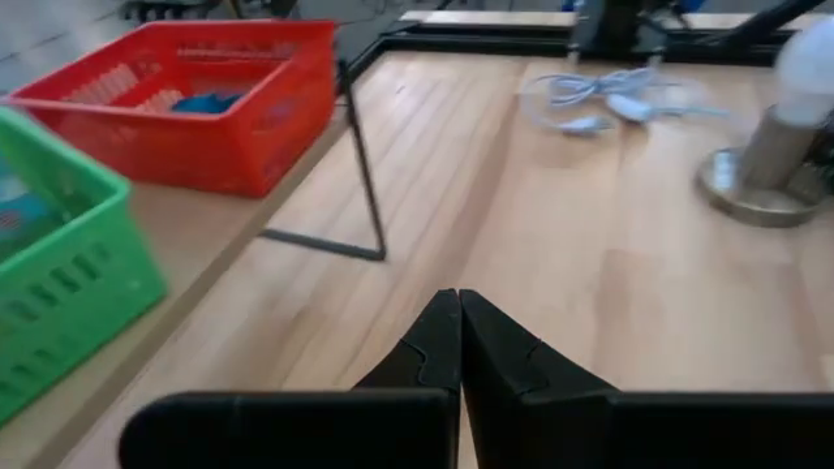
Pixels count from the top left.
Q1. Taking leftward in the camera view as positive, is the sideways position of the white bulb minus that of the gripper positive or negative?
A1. negative

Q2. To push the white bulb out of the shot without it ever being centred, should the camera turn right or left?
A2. left

